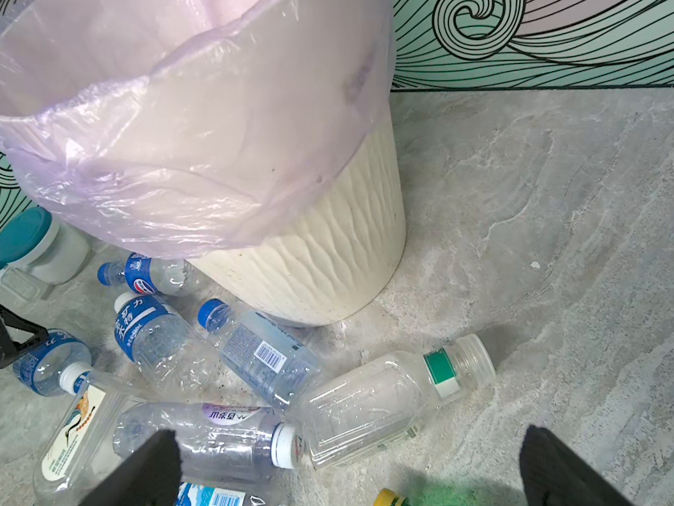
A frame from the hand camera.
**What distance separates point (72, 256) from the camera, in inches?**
22.5 inches

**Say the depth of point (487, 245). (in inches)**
15.8 inches

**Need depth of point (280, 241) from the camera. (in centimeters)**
27.5 centimeters

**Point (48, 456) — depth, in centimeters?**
37.3 centimeters

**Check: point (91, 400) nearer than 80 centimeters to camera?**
yes

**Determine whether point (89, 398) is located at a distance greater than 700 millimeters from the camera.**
no

